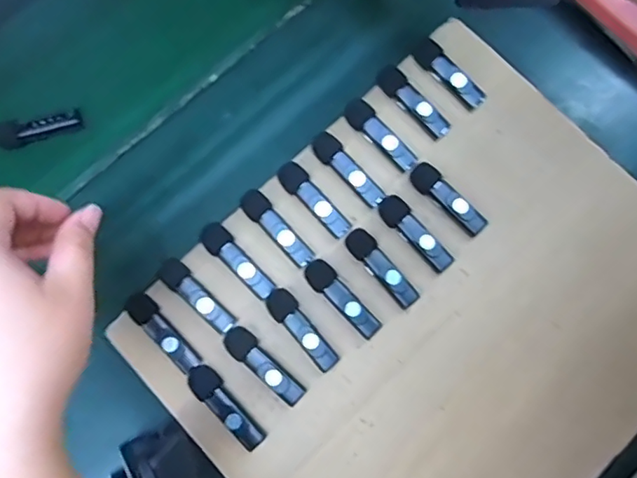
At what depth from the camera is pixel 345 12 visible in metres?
0.44

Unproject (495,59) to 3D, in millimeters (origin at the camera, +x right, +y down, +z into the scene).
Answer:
(135, -137, 420)

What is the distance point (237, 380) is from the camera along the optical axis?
0.37 meters

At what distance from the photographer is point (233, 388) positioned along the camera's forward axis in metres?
0.37

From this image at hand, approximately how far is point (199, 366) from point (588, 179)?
30.8 centimetres

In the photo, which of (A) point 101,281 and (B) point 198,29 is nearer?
(A) point 101,281

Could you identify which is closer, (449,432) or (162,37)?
(449,432)

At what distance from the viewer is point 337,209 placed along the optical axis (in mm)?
396

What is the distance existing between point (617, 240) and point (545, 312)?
0.241 ft

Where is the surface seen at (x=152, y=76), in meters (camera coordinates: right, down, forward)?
(-0.132, -0.129, 0.439)

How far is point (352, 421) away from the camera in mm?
373

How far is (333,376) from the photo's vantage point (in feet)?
1.24

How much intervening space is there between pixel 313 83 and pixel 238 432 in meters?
0.26

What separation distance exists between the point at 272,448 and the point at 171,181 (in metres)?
0.20

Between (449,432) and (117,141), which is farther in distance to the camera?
(117,141)

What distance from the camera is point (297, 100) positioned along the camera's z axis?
0.42 meters

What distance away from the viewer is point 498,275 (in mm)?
395

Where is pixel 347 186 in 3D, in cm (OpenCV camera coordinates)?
(2.1, -3.8, 39.5)

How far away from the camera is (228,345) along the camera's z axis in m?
0.37

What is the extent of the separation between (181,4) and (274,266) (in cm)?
23.2

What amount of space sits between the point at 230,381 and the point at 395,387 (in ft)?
0.37
